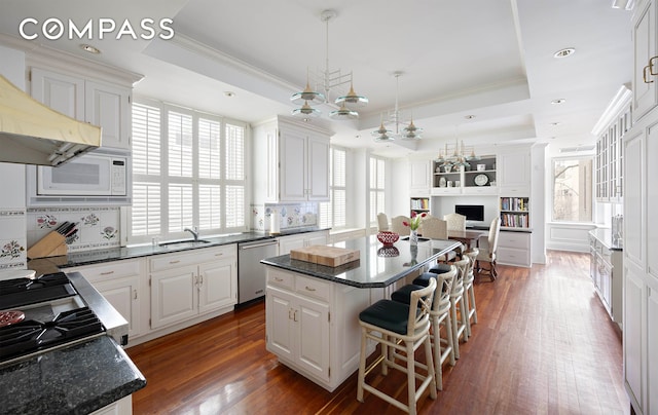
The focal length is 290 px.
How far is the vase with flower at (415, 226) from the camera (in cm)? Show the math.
Opposite edges: (423, 212), (412, 245)
Actual size: about 39.7 cm
Size in the image = sqrt((423 - 412)^2 + (245 - 212)^2) = 35 px
Depth = focal length * actual size / size in the image = 290 * 39.7 / 35 = 328.9 cm
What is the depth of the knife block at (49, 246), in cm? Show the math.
Opposite edges: (27, 249), (66, 244)
Actual size: about 35.1 cm
Size in the image = sqrt((66 - 27)^2 + (249 - 244)^2) = 39 px
Depth = focal length * actual size / size in the image = 290 * 35.1 / 39 = 261.0 cm
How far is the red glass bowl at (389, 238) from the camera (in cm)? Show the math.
Opposite edges: (376, 237), (399, 237)
Actual size: about 24.2 cm
Size in the image = 399 - 376 = 23 px
Depth = focal length * actual size / size in the image = 290 * 24.2 / 23 = 305.1 cm
